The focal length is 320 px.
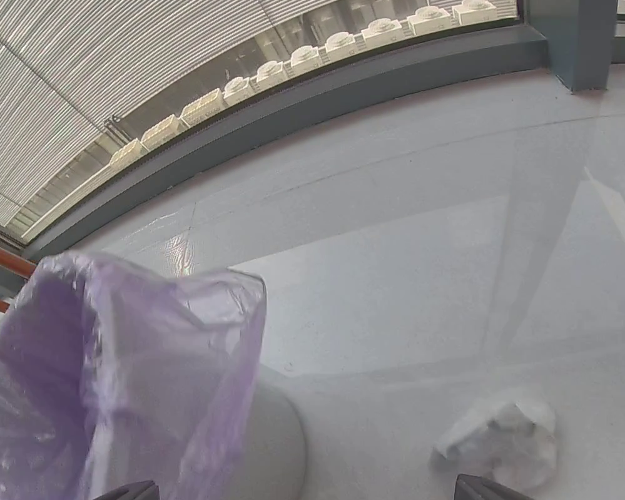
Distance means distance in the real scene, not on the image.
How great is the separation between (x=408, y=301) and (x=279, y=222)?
215 mm

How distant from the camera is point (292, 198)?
0.47m

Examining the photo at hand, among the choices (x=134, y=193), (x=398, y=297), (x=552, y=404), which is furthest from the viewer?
(x=134, y=193)

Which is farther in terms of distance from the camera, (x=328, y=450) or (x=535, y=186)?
(x=535, y=186)

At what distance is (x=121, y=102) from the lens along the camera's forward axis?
575 mm

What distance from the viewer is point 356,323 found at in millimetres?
327

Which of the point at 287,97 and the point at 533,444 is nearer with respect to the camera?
the point at 533,444

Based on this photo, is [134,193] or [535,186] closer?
[535,186]

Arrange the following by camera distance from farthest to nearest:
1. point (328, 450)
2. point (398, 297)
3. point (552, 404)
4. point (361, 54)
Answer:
point (361, 54) → point (398, 297) → point (328, 450) → point (552, 404)

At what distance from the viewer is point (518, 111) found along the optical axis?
15.69 inches

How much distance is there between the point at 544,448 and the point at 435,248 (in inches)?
8.64

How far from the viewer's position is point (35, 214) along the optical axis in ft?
2.55

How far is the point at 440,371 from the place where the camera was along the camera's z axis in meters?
0.27

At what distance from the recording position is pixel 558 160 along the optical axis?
0.34 metres

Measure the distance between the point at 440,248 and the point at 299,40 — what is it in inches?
16.41

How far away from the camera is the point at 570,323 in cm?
24.2

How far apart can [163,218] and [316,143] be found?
1.040ft

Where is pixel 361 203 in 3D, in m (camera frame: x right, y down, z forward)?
(0.061, -0.059, 0.412)

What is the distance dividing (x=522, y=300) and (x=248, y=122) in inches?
19.09

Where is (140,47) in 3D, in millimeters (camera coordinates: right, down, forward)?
(-289, -364, 497)

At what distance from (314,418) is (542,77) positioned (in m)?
0.57

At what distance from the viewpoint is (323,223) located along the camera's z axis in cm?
41.9

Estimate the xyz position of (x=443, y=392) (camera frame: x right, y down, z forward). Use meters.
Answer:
(0.118, 0.121, 0.257)
